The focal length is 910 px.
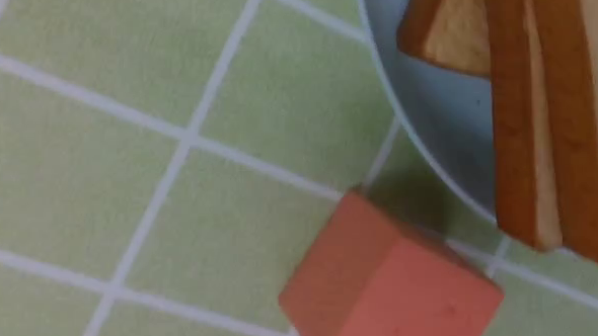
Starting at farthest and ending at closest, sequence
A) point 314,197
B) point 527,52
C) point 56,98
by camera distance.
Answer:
point 314,197, point 56,98, point 527,52

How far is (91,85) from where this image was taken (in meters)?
0.21

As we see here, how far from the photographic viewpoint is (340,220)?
0.23m

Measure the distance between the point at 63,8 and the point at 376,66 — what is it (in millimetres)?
70

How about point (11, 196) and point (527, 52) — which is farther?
point (11, 196)

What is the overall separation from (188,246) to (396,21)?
0.246 feet

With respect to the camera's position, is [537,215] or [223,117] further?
[223,117]

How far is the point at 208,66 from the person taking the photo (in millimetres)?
221

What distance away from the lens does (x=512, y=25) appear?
7.62 inches

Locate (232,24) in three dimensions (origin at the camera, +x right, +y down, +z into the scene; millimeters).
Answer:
(-16, -34, 220)

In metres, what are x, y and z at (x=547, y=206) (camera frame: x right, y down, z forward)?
(0.055, 0.009, 0.197)

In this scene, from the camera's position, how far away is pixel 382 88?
0.24 meters

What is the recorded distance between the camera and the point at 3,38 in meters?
0.21

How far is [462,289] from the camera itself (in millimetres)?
217

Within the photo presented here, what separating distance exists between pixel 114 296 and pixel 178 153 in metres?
0.04

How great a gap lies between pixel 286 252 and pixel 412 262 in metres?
0.04

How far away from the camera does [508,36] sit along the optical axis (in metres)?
0.20

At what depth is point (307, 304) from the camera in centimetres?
22.6

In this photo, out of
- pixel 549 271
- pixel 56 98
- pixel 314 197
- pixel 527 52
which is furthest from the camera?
pixel 549 271

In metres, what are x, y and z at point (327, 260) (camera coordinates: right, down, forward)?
(0.007, 0.023, 0.227)

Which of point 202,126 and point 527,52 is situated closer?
point 527,52

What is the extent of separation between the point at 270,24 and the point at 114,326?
3.19 inches
